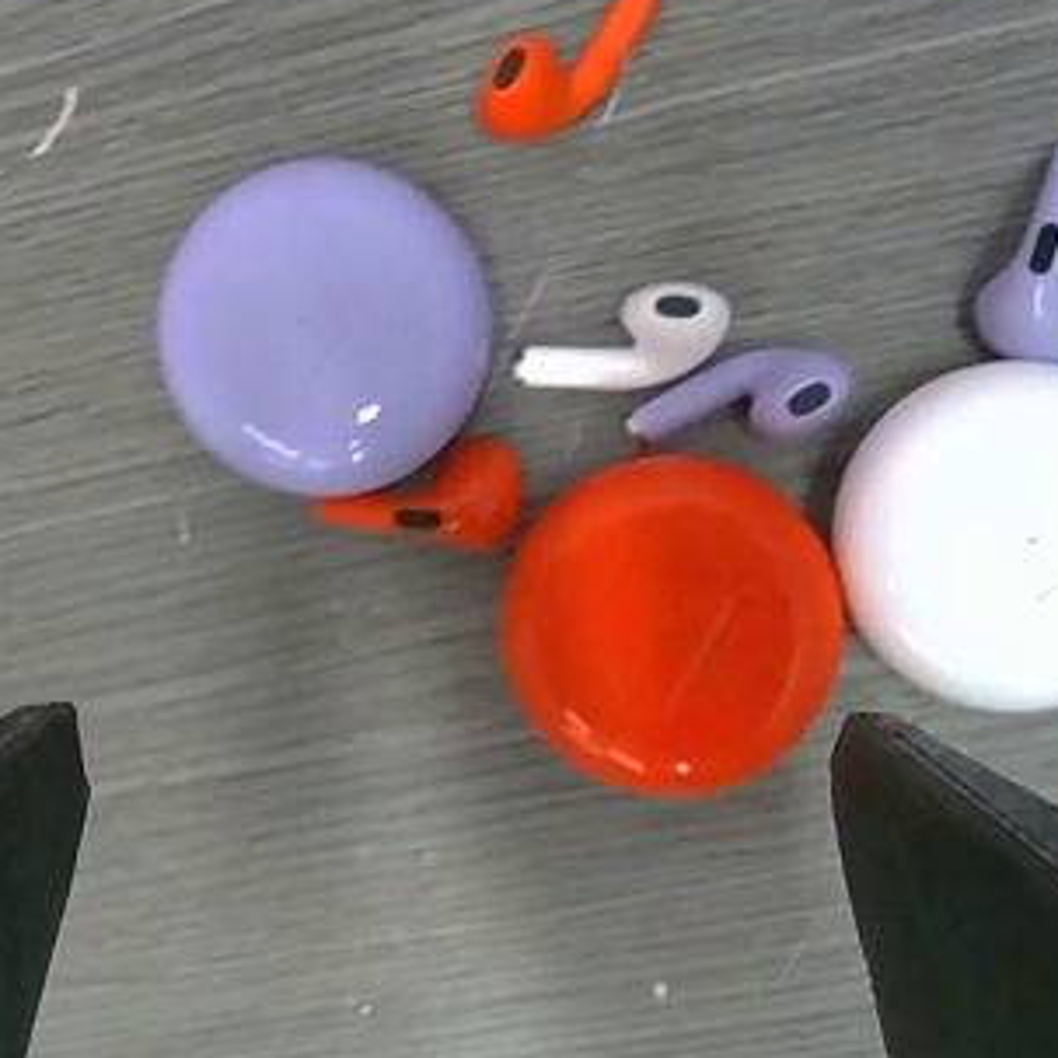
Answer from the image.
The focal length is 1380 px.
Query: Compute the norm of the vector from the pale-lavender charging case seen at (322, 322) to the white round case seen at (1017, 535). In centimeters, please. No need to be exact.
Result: ~10 cm
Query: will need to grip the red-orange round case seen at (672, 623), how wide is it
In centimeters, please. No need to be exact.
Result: ~5 cm
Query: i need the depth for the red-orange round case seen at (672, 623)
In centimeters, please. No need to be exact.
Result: ~19 cm
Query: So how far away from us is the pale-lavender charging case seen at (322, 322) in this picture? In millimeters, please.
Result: ~196 mm
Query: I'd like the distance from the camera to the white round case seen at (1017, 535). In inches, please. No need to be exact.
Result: ~7 in
